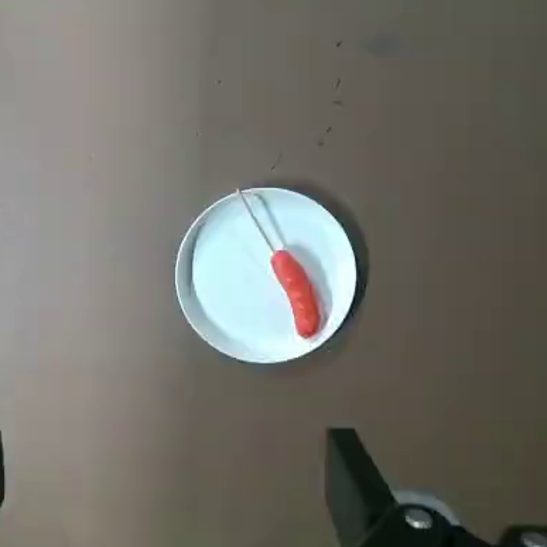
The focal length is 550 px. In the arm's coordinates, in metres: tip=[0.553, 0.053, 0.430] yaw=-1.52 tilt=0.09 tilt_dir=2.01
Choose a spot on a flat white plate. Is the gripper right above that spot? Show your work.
Flat white plate: at (225, 303)
Going straight down, the gripper lands at: (224, 233)
Gap right in the image: about 0.000 m
Gap up in the image: about -0.074 m
Image right, in the arm's axes = (cos(yaw), sin(yaw)) = (cos(-1.52), sin(-1.52)) = (0.051, -0.999)
Image up, in the arm's axes = (-sin(yaw), cos(yaw)) = (0.999, 0.051)
Move = gap right * image right + gap up * image up = 0.000 * (0.051, -0.999) + (-0.074) * (0.999, 0.051) = (-0.074, -0.004) m
Target = tip + move = (0.553, 0.053) + (-0.074, -0.004) = (0.479, 0.049) m
Length of the move = sqrt((-0.074)^2 + (-0.004)^2) = 0.074 m
Lined up (within 0.02 m)? 0.074 >= 0.02, so no
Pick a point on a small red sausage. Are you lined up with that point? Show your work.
Small red sausage: at (296, 290)
Going straight down, the gripper lands at: (224, 233)
Gap right in the image: about 0.071 m
Gap up in the image: about -0.054 m
Image right, in the arm's axes = (cos(yaw), sin(yaw)) = (cos(-1.52), sin(-1.52)) = (0.051, -0.999)
Image up, in the arm's axes = (-sin(yaw), cos(yaw)) = (0.999, 0.051)
Move = gap right * image right + gap up * image up = 0.071 * (0.051, -0.999) + (-0.054) * (0.999, 0.051) = (-0.050, -0.074) m
Target = tip + move = (0.553, 0.053) + (-0.050, -0.074) = (0.503, -0.021) m
Length of the move = sqrt((-0.050)^2 + (-0.074)^2) = 0.089 m
Lined up (within 0.02 m)? 0.089 >= 0.02, so no
